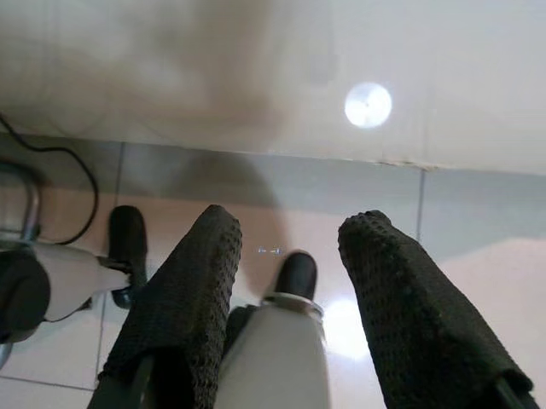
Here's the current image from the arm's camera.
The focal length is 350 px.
- How far does the camera sit from the tiled floor at <479, 256>? Measure in millimetres. Roughly is fine. Spell it out.
- six hundred twenty-six millimetres
- Work out how far the spot at pixel <284, 200> is from the camera's viewpoint. Measure in millimetres. Roughly is fine. Spell it out.
- six hundred fifty-seven millimetres
- Estimate the camera's range to the spot at pixel <390, 135>. Measure in millimetres. Roughly is fine. Spell it out.
- four hundred twelve millimetres
- Say how far the tiled floor at <479, 256> is from the spot at pixel <527, 287>. Measure in millimetres. Roughly is fine. Spell it out.
- ninety-eight millimetres
- Depth to the spot at pixel <248, 289>, please. Measure in millimetres. Roughly is fine. Spell it out.
- six hundred fifty-three millimetres
- What distance is the spot at pixel <527, 287> from the camera at? Measure in millimetres. Roughly is fine. Spell it out.
- six hundred thirteen millimetres
- In this photo, does the spot at pixel <171, 20> lie less than 100 millimetres from the point the shot was taken from? Return a boolean.
- false
- How far does the camera sit from the spot at pixel <508, 319>? Measure in millimetres. Roughly is fine. Spell it out.
- six hundred twelve millimetres
